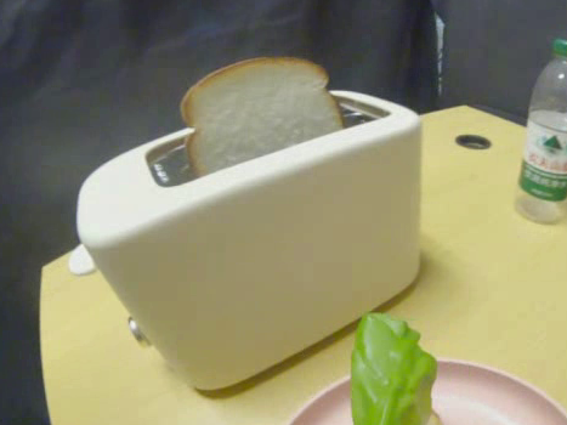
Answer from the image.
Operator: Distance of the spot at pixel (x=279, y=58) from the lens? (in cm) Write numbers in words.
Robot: Twenty-three centimetres
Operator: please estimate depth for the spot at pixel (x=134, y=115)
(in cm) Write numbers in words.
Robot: Sixty-five centimetres
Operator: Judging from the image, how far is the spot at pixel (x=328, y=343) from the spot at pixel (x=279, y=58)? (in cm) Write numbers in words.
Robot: Twenty-four centimetres
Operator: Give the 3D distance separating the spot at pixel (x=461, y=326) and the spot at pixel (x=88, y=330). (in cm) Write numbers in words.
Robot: Thirty-six centimetres
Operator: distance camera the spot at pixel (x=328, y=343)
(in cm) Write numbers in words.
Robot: Twenty-nine centimetres
